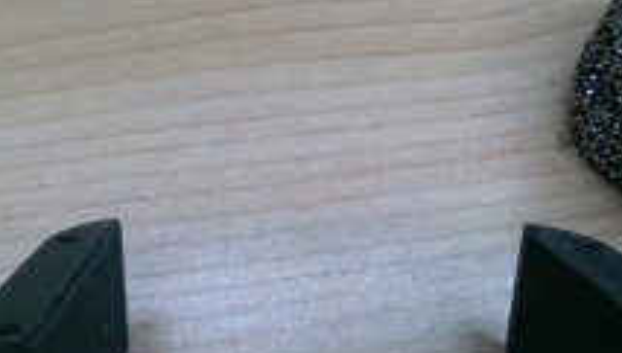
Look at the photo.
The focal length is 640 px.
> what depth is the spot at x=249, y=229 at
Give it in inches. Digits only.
4.6
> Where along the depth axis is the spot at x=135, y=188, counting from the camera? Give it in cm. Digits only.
12.0
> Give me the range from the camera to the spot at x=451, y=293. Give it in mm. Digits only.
113
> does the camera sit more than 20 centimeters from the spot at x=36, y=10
no
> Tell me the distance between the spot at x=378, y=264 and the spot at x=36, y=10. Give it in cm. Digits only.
9.8
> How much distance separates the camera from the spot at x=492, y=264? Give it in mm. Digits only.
117
